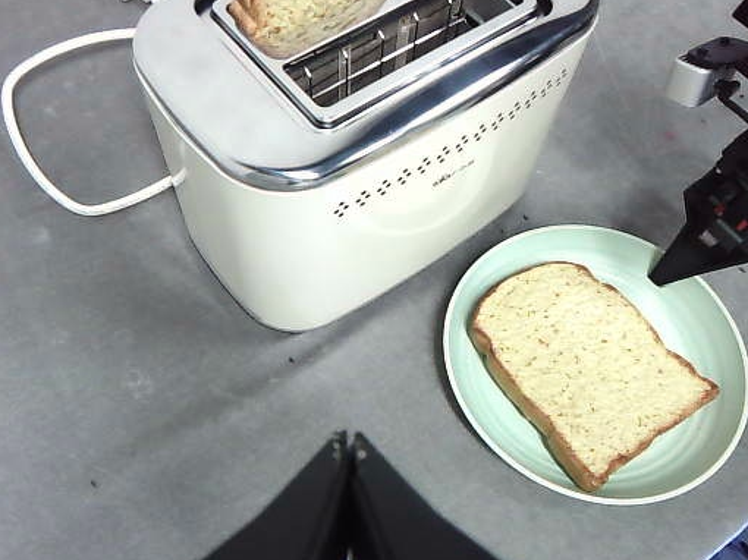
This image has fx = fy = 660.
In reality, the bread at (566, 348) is 14 centimetres wide.
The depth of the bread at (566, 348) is 45 centimetres.
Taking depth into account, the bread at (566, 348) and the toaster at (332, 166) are 23 centimetres apart.
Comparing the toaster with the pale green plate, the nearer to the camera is the toaster.
